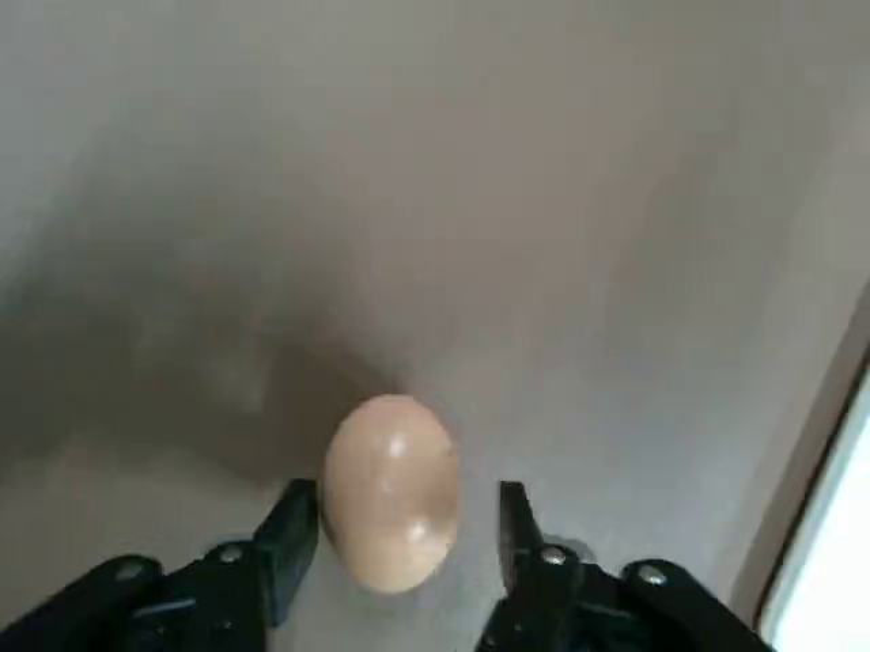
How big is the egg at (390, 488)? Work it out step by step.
Physical size ≈ 5.2 cm
Edges: (390, 395), (390, 592)
Size in the image = 592 − 395 = 197 px
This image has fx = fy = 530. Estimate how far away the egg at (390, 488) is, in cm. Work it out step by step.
Depth = focal length × physical size / size in the image = 530 × 5.2 / 197 = 14.0 cm
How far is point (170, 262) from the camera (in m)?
0.15
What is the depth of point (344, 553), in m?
0.14
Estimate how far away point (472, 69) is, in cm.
17.4
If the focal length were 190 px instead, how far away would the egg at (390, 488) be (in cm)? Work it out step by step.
Depth = focal length × physical size / size in the image = 190 × 5.2 / 197 = 5.0 cm
